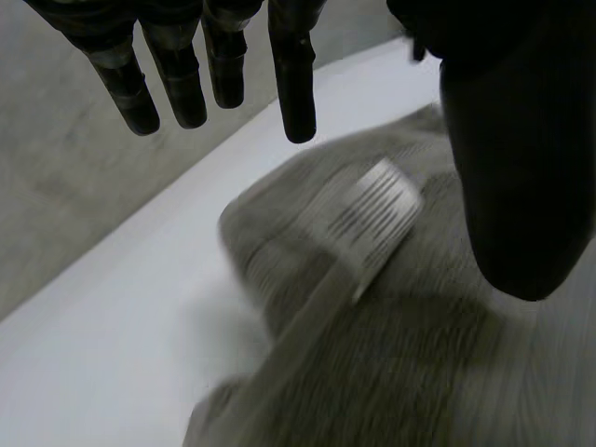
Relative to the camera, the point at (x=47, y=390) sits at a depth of 0.324 metres.
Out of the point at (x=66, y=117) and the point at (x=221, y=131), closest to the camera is the point at (x=66, y=117).
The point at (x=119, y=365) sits 0.306 metres from the camera.
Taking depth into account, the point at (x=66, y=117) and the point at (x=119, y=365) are 0.422 metres apart.
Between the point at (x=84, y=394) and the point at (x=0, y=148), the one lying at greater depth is the point at (x=0, y=148).
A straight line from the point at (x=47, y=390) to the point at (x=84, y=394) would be 0.056 metres long.
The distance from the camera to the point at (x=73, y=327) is 0.397 metres.
